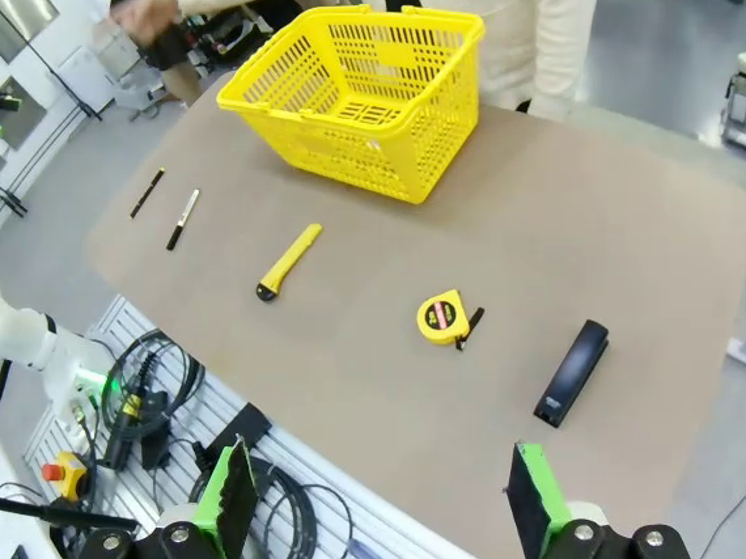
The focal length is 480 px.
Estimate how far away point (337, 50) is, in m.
0.723
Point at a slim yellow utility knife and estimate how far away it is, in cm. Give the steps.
Location: (270, 283)
Opposite edges: (261, 299), (312, 223)
Size in pixels = sqrt((312 - 261)^2 + (299 - 223)^2) = 92 px
Real size: about 14.5 cm
Depth = focal length * real size / size in pixels = 480 * 14.5 / 92 = 75.7 cm
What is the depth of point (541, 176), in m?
0.625
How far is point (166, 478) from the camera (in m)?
0.706
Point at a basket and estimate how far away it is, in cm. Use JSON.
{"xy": [360, 94], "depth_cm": 80.2}
